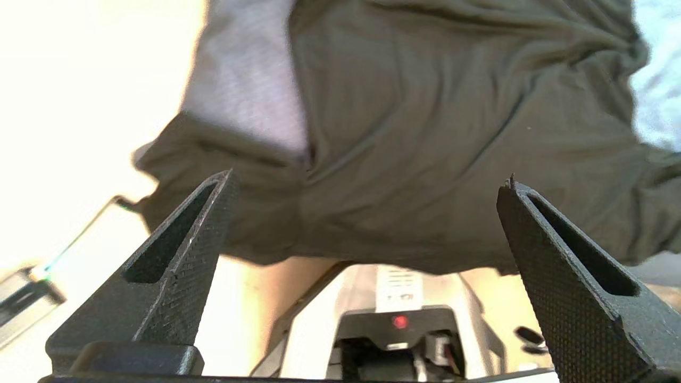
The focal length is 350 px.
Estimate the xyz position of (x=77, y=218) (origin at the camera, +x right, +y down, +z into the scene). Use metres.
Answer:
(-0.647, 0.053, 0.838)

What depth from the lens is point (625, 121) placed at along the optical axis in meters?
0.459

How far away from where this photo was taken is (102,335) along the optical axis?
0.064 m

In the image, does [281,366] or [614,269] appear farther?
[281,366]

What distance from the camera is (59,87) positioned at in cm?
82.8

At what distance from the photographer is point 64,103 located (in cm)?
83.4

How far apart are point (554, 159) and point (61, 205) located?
102.6 cm

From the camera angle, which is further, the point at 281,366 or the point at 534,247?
the point at 281,366

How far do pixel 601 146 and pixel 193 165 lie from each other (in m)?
0.498

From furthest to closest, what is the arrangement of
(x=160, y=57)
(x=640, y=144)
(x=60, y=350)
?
(x=160, y=57) → (x=640, y=144) → (x=60, y=350)

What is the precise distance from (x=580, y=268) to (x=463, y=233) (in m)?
0.356

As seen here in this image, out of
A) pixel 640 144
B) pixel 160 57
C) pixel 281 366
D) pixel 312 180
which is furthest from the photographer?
pixel 160 57

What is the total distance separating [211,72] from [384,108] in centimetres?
17.9

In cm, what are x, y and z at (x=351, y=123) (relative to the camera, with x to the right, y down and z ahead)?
(1.0, -7.4, 34.7)

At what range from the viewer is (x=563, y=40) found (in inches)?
17.08

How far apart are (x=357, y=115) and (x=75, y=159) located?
835mm

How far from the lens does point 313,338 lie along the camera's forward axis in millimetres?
664

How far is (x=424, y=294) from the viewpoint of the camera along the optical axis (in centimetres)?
74.2

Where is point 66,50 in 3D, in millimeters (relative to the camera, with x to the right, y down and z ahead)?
(-670, -358, 833)

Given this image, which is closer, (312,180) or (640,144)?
(312,180)

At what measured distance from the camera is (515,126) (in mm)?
405

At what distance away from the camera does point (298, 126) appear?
33.7 cm

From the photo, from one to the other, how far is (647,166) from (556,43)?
214 mm
